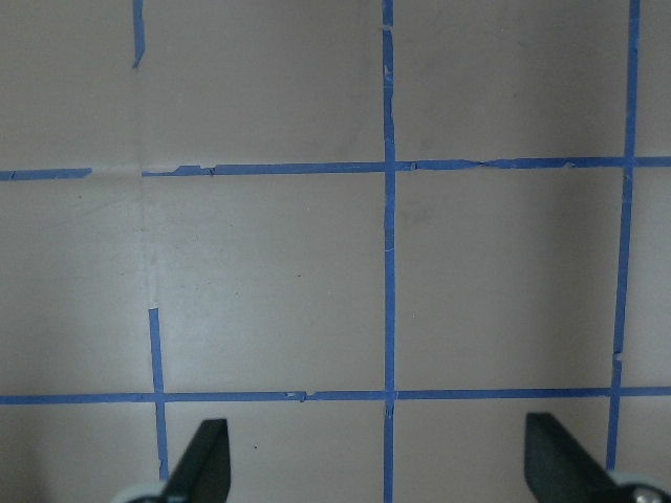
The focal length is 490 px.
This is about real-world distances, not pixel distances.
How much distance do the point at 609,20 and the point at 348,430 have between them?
0.491 metres

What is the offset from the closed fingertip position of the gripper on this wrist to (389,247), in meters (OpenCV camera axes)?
(0.041, -0.062, 0.341)

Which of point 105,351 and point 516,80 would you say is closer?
point 516,80

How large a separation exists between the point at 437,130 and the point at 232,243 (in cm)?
23.7

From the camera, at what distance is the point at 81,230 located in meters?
0.504

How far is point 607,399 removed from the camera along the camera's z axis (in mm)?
518

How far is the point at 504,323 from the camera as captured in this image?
20.06 inches

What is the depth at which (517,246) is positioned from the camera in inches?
19.65

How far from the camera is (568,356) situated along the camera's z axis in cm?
51.3

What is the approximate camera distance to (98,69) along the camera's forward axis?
484 millimetres

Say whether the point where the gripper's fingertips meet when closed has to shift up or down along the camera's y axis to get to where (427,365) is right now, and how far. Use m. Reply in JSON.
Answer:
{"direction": "down", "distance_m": 0.063}

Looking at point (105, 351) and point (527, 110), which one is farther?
point (105, 351)

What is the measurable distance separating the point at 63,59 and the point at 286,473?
19.23 inches

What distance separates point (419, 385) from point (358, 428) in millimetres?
82

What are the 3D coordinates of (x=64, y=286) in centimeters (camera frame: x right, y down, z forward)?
(-28.7, 3.7, 51.2)

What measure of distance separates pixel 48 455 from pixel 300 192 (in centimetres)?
40.4

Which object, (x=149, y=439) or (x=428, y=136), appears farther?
(x=149, y=439)

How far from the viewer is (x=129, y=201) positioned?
19.67 inches

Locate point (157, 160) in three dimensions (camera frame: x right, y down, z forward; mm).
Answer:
(-182, -92, 494)

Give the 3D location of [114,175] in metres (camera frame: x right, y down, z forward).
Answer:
(-0.227, -0.078, 0.497)

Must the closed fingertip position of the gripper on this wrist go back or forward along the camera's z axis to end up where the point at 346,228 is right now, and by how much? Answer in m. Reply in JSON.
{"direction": "forward", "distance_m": 0.339}

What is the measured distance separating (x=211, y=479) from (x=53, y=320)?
18.67 inches

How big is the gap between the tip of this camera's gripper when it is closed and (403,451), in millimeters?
406

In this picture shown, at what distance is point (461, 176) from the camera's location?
0.491 m

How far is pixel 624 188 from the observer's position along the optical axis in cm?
49.0
